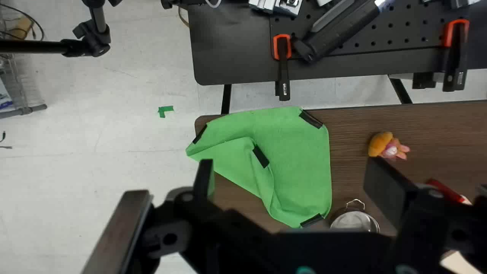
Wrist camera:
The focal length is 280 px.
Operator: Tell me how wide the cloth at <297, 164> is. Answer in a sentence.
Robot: Edge to edge, the cloth at <297, 164> spans 275 millimeters.
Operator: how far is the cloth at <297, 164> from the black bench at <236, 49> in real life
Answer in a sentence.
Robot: The real-world distance between the black bench at <236, 49> and the cloth at <297, 164> is approximately 254 millimeters.
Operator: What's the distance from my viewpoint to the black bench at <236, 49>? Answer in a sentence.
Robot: The estimated depth of the black bench at <236, 49> from the camera is 488 millimeters.
